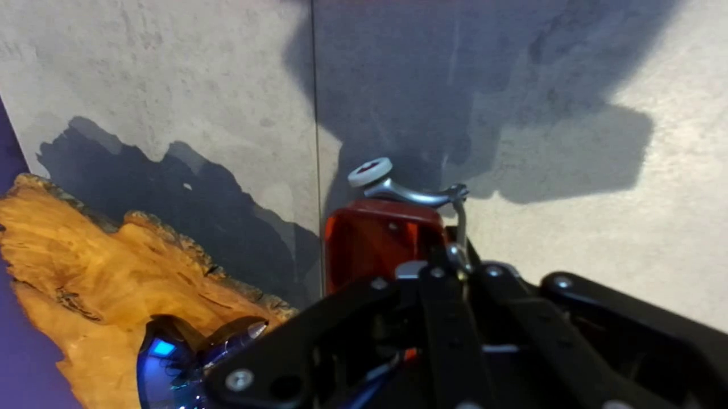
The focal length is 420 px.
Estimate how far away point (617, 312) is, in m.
0.106
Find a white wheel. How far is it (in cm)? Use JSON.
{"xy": [372, 171], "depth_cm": 17.1}
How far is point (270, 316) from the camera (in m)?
0.205
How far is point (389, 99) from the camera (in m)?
0.181
